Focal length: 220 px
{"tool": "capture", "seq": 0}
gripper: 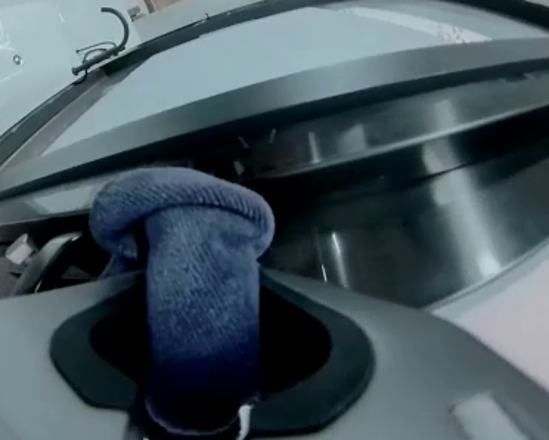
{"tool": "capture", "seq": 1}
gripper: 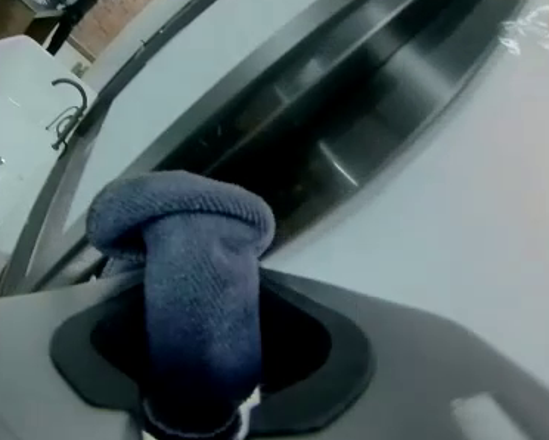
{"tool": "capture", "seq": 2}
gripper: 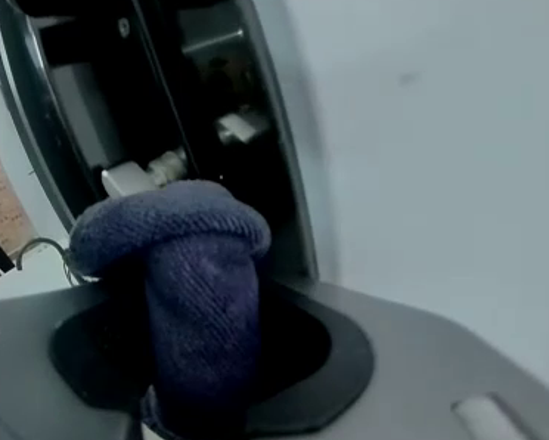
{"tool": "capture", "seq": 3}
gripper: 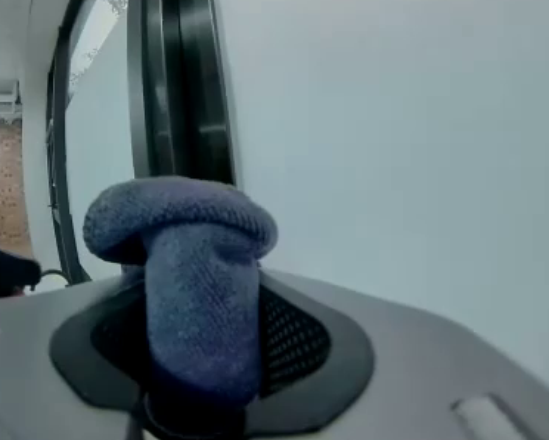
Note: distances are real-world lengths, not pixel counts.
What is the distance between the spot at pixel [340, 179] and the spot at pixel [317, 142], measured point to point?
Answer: 0.042 m
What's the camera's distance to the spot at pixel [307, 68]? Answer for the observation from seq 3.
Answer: 0.197 m
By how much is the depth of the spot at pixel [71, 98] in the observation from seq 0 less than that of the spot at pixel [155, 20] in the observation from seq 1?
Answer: 0.565 m
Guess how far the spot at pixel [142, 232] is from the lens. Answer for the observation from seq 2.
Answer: 0.066 m
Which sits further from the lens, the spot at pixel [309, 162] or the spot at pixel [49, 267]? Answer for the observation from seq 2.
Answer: The spot at pixel [49, 267]
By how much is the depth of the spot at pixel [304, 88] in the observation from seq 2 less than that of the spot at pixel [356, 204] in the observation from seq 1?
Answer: 0.106 m
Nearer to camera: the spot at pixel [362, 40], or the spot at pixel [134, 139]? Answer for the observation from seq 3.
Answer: The spot at pixel [362, 40]
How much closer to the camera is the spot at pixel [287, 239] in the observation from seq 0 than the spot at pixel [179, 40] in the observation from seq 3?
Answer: 0.106 m
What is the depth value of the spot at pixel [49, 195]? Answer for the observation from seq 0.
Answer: 0.146 m
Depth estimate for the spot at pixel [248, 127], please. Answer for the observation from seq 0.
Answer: 0.148 m
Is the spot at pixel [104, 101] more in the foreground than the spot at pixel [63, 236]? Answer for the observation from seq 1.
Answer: No
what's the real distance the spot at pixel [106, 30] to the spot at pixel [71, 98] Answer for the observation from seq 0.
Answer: 0.552 m
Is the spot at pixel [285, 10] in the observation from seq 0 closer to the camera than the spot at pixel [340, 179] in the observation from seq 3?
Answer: No
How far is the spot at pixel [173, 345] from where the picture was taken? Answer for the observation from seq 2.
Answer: 0.073 m
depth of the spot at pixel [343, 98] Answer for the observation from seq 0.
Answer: 0.144 m
